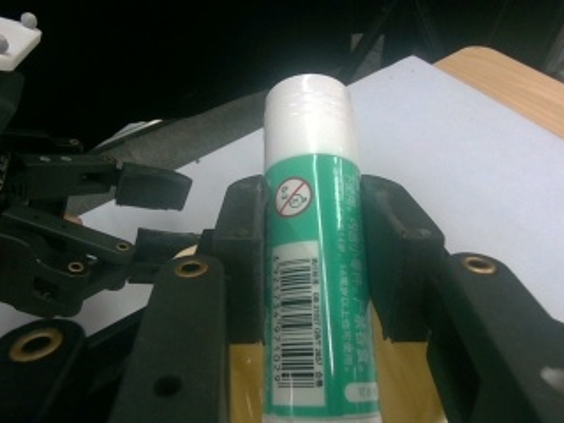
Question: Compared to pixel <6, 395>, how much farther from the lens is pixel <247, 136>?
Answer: 286 mm.

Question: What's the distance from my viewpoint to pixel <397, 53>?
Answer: 1408 mm.

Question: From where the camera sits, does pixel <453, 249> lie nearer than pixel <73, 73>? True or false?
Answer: True.

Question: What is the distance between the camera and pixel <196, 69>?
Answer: 1186 mm.

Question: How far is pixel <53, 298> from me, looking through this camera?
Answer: 143 mm.

